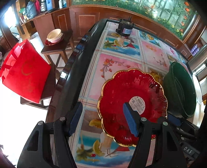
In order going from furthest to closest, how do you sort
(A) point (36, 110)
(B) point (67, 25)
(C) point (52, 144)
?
(B) point (67, 25), (A) point (36, 110), (C) point (52, 144)

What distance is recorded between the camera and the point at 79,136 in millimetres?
124

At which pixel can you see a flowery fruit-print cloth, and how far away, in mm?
(120,62), 203 mm

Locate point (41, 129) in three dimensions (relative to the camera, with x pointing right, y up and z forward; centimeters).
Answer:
(-5.9, -4.3, 5.1)

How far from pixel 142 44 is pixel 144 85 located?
7.81 inches

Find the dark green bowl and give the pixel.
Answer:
(179, 89)

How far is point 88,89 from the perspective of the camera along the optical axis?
6.46 inches

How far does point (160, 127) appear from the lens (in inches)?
2.44

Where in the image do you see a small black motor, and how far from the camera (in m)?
(125, 28), 0.228 m

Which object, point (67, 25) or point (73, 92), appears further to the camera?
point (67, 25)

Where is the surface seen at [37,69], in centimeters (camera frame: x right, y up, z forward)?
(-32.8, 7.8, 30.1)

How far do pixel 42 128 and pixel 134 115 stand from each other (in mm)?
101

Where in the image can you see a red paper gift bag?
[24, 75]

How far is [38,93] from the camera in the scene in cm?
34.8

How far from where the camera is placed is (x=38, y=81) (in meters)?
0.328

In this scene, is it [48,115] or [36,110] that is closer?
[48,115]

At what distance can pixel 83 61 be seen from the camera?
18.8 centimetres

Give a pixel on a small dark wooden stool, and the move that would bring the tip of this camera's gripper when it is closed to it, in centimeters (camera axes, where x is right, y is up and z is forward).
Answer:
(58, 48), offset (-37.5, 34.7, 42.1)

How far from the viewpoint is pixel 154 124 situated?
68 mm

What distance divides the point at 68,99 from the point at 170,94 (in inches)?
9.21

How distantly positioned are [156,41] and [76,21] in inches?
40.72

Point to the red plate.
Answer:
[131,103]

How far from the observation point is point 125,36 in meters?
0.262
